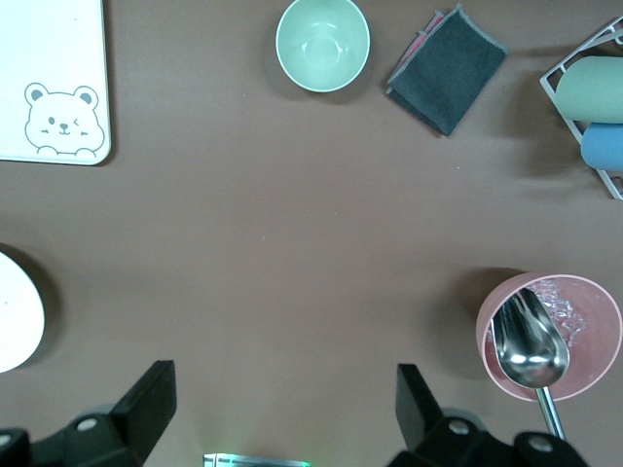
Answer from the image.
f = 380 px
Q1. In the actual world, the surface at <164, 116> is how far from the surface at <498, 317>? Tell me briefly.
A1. 57.8 cm or so.

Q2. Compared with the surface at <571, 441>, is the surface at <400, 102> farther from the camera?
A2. No

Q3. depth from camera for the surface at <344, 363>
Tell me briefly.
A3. Around 63.4 cm.

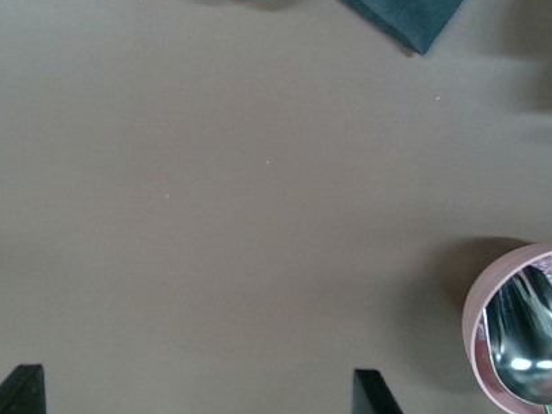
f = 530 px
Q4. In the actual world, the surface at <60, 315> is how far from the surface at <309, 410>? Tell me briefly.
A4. 32.4 cm or so.

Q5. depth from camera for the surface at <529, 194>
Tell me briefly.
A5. Around 60.9 cm.

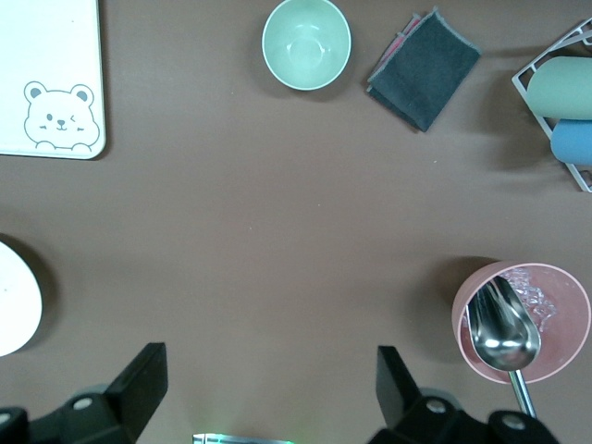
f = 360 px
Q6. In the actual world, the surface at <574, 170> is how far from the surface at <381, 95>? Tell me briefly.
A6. 33.2 cm or so.

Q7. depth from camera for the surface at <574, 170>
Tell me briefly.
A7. Around 55.9 cm.

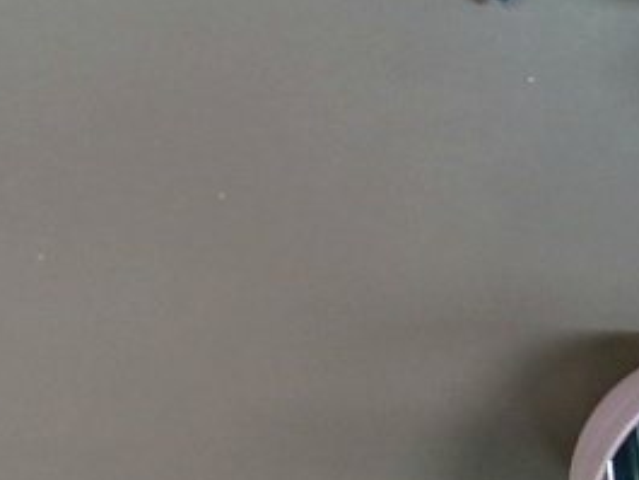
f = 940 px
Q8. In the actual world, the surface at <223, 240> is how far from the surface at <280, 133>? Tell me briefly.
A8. 7.3 cm or so.

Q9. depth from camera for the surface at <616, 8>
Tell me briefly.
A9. Around 58.6 cm.

